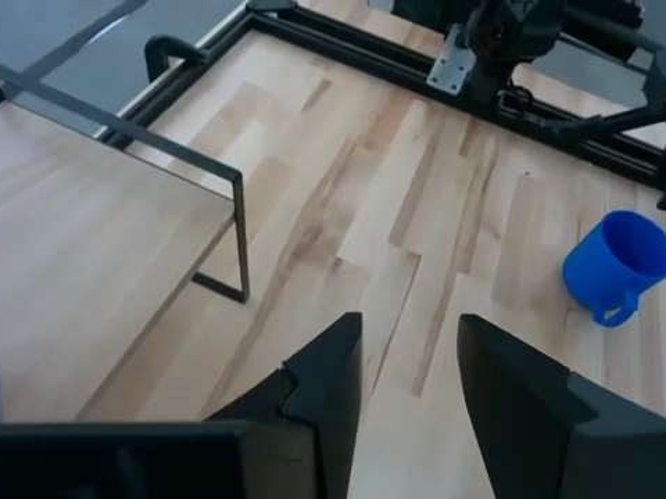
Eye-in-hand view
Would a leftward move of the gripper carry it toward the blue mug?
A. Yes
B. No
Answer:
B. No
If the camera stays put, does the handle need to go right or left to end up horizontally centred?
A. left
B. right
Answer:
A. left
